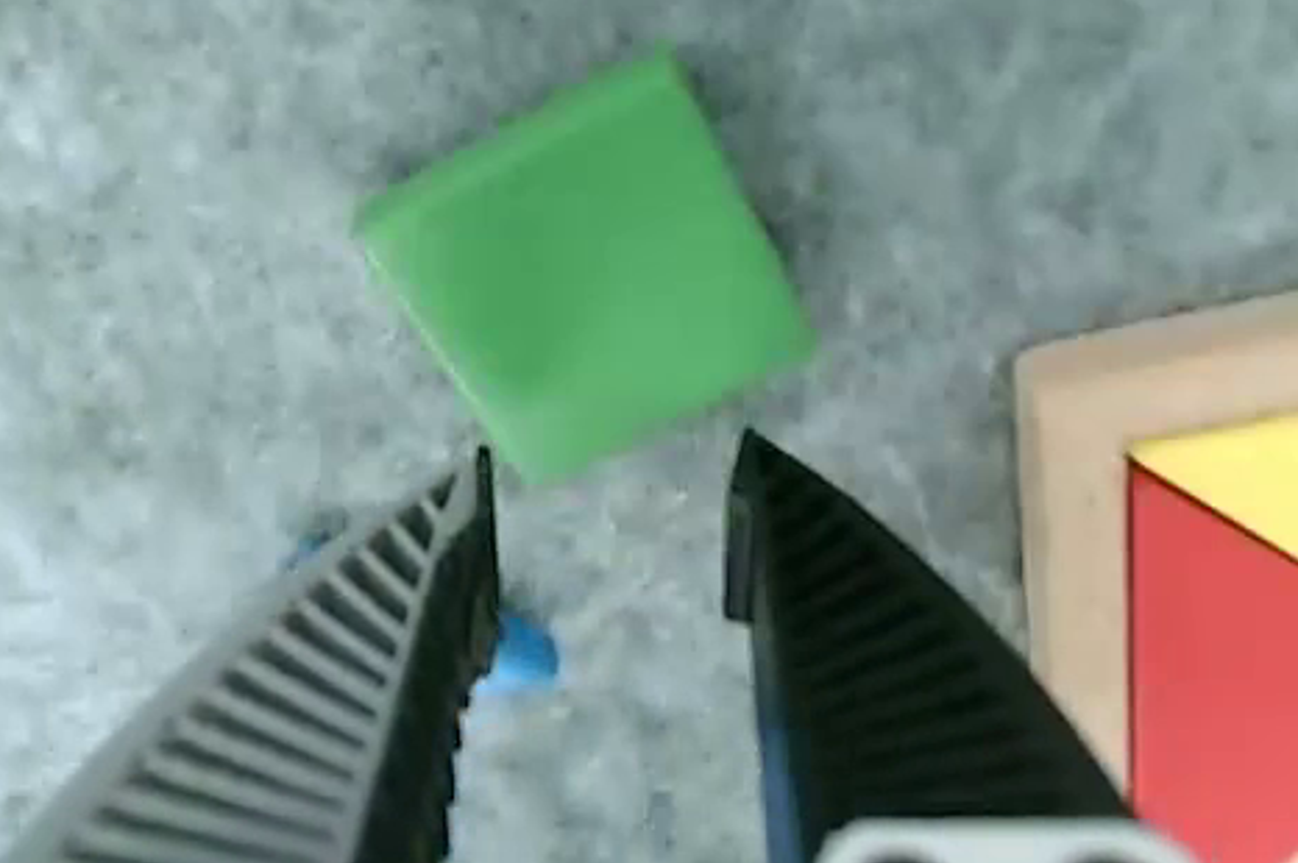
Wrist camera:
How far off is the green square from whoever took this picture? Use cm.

13.3cm.

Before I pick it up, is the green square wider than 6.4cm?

No.

